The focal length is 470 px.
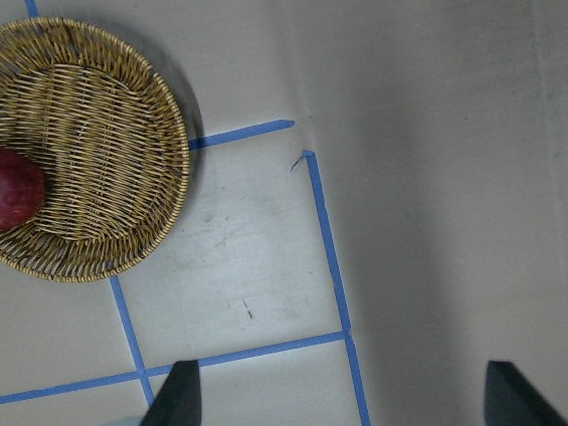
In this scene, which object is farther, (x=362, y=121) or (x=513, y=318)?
(x=513, y=318)

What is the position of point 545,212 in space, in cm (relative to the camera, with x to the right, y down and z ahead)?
(27.2, -0.1, 47.9)

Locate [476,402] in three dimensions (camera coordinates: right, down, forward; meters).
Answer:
(0.218, 0.215, 0.521)

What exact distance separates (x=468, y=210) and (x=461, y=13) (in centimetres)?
19.3

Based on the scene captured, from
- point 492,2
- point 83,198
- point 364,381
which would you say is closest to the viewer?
point 492,2

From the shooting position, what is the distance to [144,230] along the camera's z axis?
0.49 metres

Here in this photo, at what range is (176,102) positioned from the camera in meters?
0.44

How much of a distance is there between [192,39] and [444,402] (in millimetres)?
474

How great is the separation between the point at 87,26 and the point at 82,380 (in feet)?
1.25

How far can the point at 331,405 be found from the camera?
532 millimetres

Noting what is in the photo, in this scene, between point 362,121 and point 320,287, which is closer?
point 362,121

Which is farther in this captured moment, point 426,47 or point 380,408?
point 380,408

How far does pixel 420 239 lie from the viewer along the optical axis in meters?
0.49

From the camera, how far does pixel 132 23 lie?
1.512 feet

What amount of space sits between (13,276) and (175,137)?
246mm

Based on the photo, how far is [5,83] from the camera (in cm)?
46.9

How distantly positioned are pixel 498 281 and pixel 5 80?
542 millimetres

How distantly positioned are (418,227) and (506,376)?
368mm

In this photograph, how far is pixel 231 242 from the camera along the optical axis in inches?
19.74

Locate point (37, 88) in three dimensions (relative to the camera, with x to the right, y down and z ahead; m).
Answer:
(-0.242, -0.122, 0.472)

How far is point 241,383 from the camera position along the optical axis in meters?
0.53

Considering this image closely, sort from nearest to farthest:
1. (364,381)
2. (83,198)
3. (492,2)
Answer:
(492,2)
(83,198)
(364,381)

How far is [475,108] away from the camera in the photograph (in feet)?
1.51
